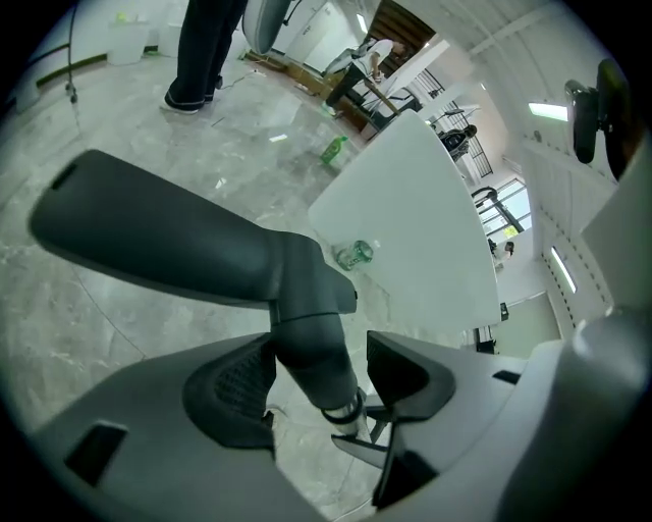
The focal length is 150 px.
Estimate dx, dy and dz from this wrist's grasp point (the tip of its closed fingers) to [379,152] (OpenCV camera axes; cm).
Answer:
(16.3, -39.0, 30.7)

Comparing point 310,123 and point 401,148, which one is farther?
point 310,123

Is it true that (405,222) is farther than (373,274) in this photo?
No

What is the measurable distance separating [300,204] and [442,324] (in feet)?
4.233

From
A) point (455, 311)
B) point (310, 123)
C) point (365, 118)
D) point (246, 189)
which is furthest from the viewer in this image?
point (365, 118)

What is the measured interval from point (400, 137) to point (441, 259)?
522 mm

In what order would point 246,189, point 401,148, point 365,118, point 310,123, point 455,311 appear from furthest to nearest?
point 365,118 → point 310,123 → point 455,311 → point 246,189 → point 401,148

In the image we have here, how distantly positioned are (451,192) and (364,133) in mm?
3139

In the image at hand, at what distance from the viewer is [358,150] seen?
1.815 metres

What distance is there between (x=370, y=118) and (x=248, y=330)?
152.81 inches

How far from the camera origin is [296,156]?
0.889m

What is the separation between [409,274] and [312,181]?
2.465 ft

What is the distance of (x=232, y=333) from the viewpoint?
0.371 m

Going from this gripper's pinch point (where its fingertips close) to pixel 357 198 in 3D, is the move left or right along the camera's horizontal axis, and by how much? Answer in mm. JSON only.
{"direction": "right", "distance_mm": 111}

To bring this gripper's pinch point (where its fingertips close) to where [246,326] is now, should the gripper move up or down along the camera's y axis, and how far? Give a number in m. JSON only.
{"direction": "down", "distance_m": 0.146}

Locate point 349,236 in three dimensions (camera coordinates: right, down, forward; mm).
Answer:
(110, -102, 680)

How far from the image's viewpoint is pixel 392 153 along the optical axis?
15.70 inches

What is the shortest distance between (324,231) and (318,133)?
4.141 ft

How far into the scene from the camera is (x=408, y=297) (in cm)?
85.1

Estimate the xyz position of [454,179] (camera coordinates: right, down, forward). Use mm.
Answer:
(408, -248, 369)

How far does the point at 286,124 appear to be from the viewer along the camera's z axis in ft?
3.291

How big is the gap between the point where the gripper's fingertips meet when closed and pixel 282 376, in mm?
450

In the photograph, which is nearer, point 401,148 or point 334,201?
point 401,148

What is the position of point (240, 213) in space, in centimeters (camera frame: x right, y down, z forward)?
(-31.2, -16.7, 51.8)

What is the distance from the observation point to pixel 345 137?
0.917 metres

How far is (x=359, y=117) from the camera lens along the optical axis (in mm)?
2426

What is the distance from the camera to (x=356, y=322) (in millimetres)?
660
